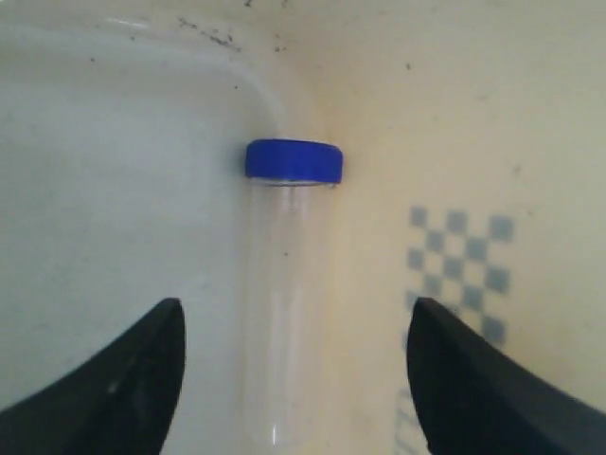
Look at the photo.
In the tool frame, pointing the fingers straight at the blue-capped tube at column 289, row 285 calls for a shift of 0.4 cm to the left and 2.4 cm down.
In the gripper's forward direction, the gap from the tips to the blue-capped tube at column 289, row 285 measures 6.5 cm.
